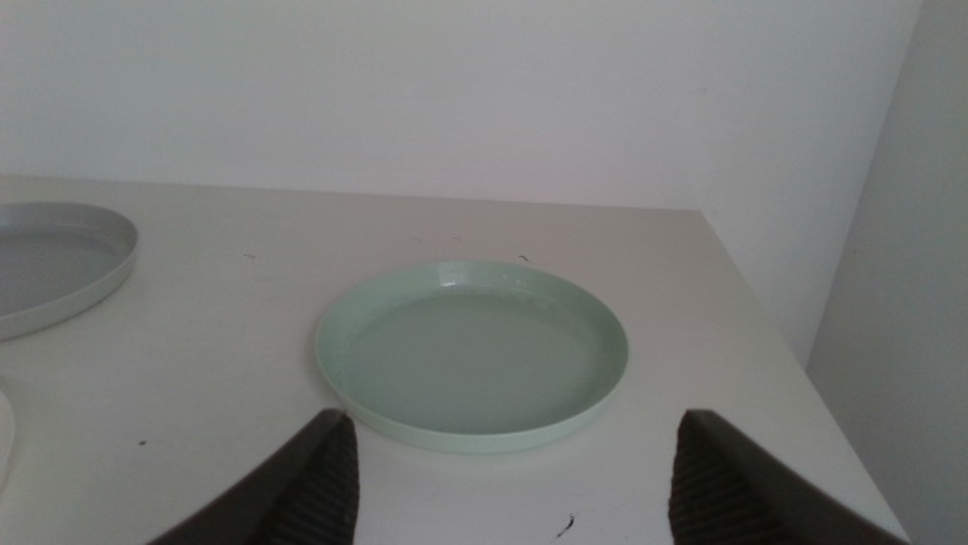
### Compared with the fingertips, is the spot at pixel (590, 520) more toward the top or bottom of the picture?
bottom

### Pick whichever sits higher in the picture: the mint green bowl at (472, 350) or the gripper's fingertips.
the mint green bowl at (472, 350)

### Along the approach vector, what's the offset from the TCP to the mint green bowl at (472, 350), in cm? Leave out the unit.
28.4

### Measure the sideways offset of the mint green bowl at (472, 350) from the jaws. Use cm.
1.5 to the left

